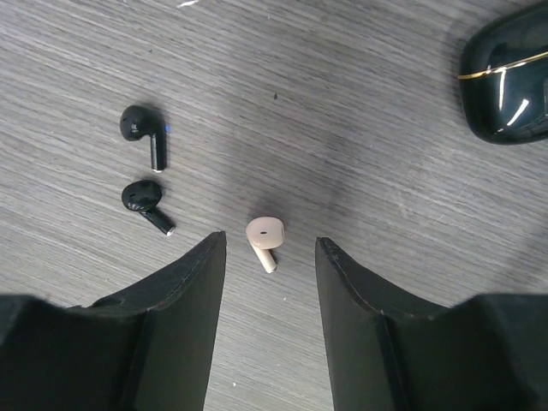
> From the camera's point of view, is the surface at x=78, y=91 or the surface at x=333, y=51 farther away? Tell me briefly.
The surface at x=78, y=91 is further.
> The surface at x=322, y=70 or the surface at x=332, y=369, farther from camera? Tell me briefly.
The farther one is the surface at x=322, y=70.
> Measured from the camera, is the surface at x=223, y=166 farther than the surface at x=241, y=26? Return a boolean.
true
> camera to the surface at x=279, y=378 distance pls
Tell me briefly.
20.4 centimetres, roughly.
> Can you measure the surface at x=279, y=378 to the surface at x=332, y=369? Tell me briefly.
It comes to 11.7 centimetres.
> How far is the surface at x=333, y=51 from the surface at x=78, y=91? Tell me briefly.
Straight line: 11.7 centimetres.
